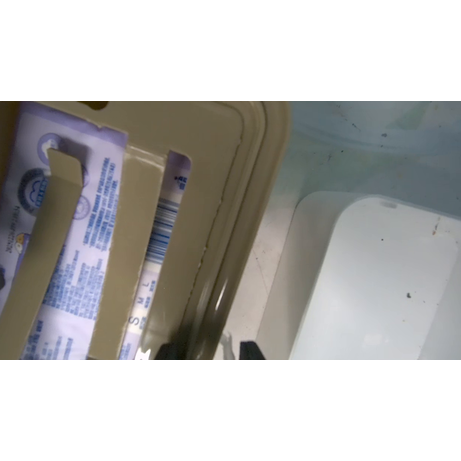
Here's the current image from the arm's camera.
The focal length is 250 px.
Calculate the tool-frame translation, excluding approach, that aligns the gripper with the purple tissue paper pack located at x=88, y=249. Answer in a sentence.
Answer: To center the purple tissue paper pack located at x=88, y=249 on the tool axis, the gripper moves 5.1 centimetres to the left and 2.3 centimetres up.
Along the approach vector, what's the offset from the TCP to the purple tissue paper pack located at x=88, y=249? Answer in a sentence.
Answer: Ignoring sideways offset, the purple tissue paper pack located at x=88, y=249 is ahead of the fingertips along the gripper's axis by 2.9 centimetres.
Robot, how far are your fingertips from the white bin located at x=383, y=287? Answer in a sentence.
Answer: The distance separating the white bin located at x=383, y=287 from the fingertips is 16.3 centimetres.
